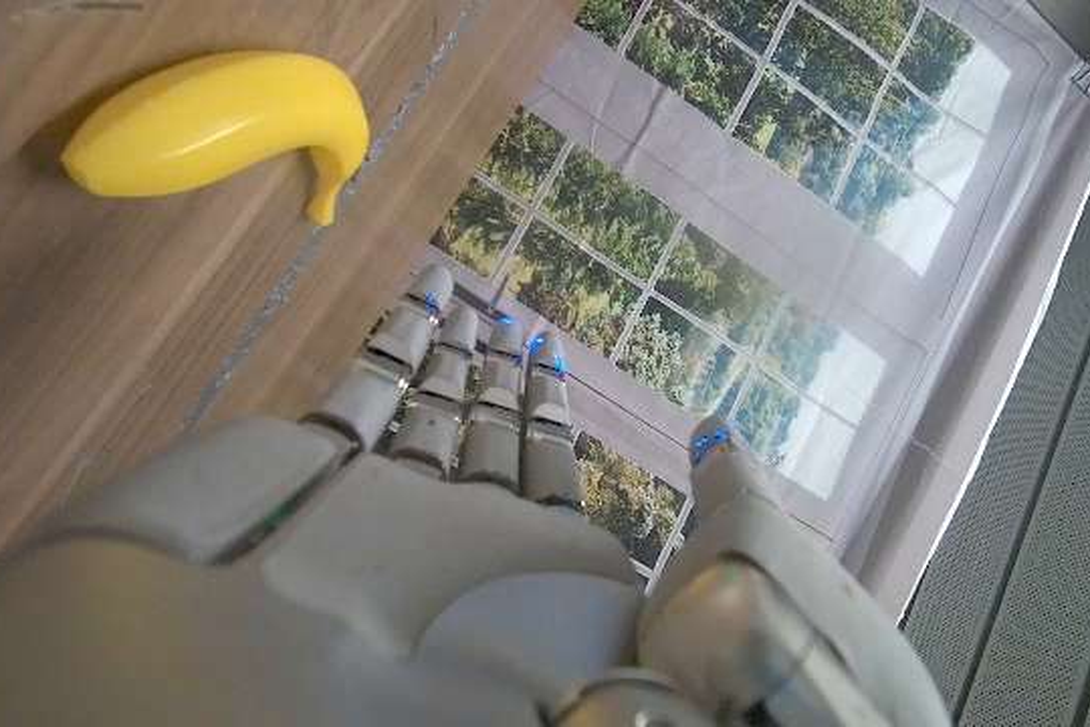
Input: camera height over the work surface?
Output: 6.1 in.
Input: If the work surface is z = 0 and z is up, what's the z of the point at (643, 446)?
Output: 15.5 in.
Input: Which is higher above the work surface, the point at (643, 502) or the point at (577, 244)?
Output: The point at (643, 502).
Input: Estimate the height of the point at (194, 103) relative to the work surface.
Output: 0.9 in.
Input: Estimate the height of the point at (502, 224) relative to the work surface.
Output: 2.6 in.
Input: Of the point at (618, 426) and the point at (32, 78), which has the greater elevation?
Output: The point at (618, 426).
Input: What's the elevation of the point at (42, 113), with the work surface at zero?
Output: 0.0 in.
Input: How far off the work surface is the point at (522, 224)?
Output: 3.5 in.
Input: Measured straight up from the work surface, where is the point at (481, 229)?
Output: 1.9 in.
